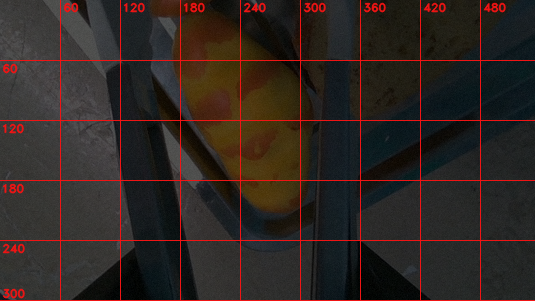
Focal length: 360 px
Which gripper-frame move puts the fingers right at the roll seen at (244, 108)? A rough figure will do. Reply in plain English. To get to the roll seen at (244, 108): 0 in to the left, 0 in up and 4 in forward.
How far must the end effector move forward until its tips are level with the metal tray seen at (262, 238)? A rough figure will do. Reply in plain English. Estimated 4 in.
